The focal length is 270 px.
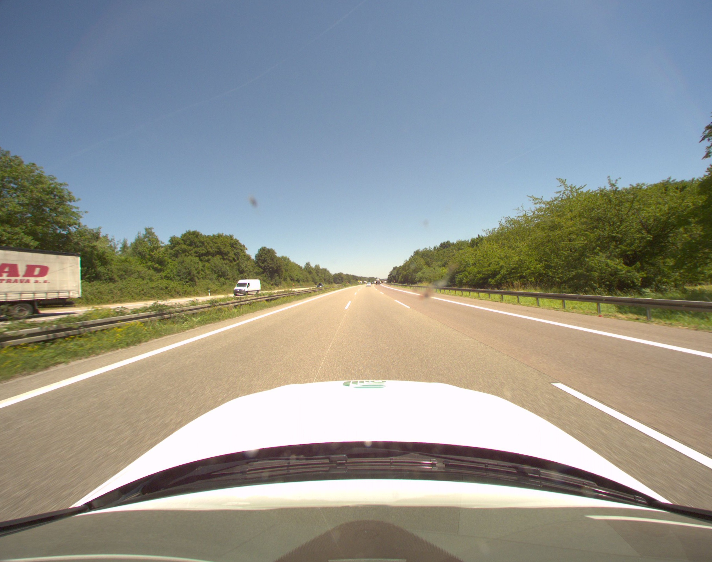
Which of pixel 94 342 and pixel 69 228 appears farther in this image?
pixel 69 228

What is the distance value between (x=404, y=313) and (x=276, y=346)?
24.7ft

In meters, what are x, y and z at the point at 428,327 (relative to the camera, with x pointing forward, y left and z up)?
(8.70, -2.20, -1.56)

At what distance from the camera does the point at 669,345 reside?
6.08 metres

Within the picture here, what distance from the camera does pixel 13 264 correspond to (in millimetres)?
14496

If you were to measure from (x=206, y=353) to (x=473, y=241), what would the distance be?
71.0 meters

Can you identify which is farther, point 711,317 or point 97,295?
point 97,295

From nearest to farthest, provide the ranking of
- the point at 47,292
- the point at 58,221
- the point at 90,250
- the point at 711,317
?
the point at 711,317 → the point at 47,292 → the point at 58,221 → the point at 90,250

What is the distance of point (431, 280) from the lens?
60.0 m

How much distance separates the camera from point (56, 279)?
16.5 metres

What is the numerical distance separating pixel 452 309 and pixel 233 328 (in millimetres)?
10493

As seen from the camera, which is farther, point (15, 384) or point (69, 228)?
point (69, 228)

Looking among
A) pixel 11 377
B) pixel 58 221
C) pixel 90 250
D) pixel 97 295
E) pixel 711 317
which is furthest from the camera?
pixel 90 250

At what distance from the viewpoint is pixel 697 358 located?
16.0 ft

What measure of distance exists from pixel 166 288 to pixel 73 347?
3999cm

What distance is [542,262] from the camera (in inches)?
1048

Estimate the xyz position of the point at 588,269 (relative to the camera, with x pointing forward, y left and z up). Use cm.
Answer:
(1832, -1563, 66)

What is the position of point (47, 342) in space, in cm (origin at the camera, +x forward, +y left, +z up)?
(619, 728, -146)

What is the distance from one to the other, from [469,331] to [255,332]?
6723mm

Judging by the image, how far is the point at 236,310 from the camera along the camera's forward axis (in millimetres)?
14681

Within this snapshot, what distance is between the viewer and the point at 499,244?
112 feet

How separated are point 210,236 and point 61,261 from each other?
52223 millimetres

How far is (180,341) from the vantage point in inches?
299
